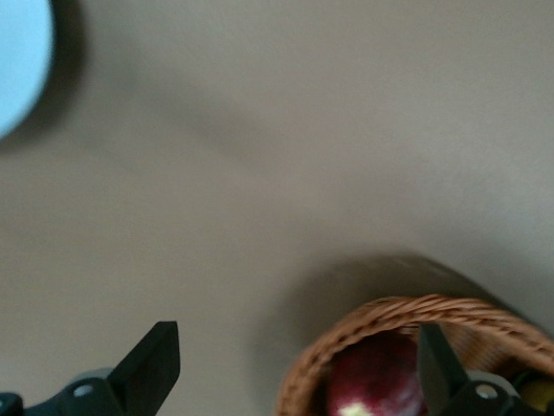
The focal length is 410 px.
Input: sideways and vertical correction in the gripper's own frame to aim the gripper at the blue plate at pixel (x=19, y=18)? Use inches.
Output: left: 8 in / up: 7 in
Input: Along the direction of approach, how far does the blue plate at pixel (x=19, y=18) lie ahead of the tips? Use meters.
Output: about 0.14 m
